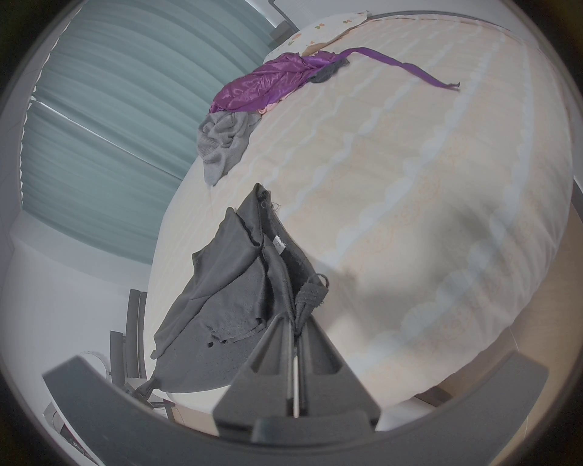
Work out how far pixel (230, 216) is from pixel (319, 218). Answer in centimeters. 13.5 centimetres
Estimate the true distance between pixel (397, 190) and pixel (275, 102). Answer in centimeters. 42.1 centimetres
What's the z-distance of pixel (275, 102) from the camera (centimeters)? 35.0 centimetres
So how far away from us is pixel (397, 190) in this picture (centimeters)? 10.9 centimetres
